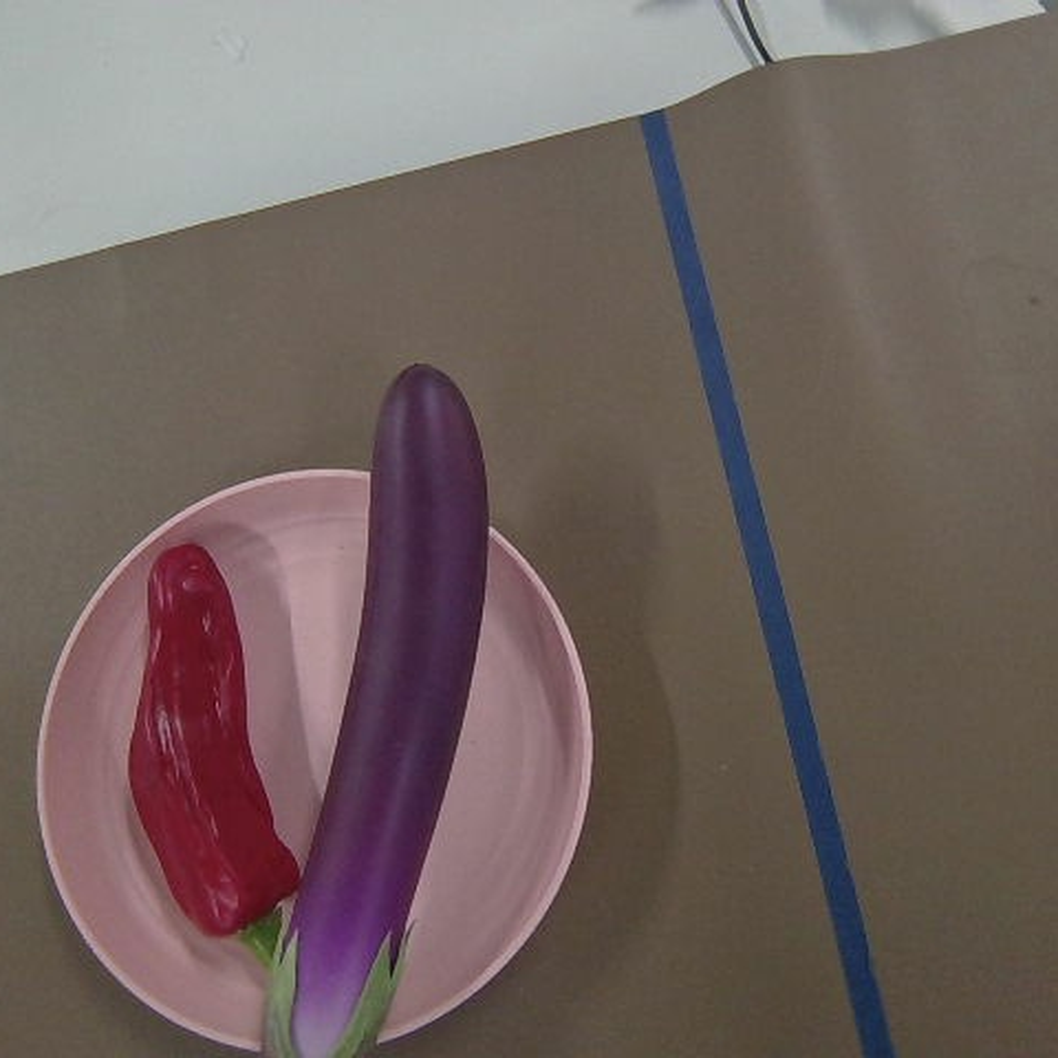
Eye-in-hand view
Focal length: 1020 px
How long do you think the chili pepper at (x=199, y=792) is? A rough figure will do.
131 millimetres.
Q: distance between the chili pepper at (x=199, y=792) and the eggplant at (x=336, y=975)? A rough figure will do.
80 millimetres.
Do you think the eggplant at (x=336, y=975) or the pink plate is closer to the camera?
The eggplant.
